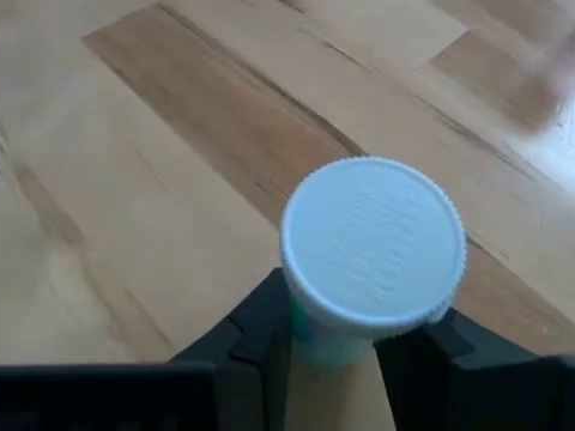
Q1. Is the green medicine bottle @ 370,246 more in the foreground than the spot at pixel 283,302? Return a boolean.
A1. True

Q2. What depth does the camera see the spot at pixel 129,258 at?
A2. Approx. 11.6 centimetres

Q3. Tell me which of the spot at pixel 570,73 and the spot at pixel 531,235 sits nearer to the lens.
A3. The spot at pixel 531,235

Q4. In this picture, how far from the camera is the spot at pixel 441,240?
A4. Approx. 6.0 centimetres

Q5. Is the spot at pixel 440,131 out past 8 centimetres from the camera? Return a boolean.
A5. True

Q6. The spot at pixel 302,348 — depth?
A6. Approx. 10.3 centimetres

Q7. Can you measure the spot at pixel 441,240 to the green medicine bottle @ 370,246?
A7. Approx. 1.1 centimetres

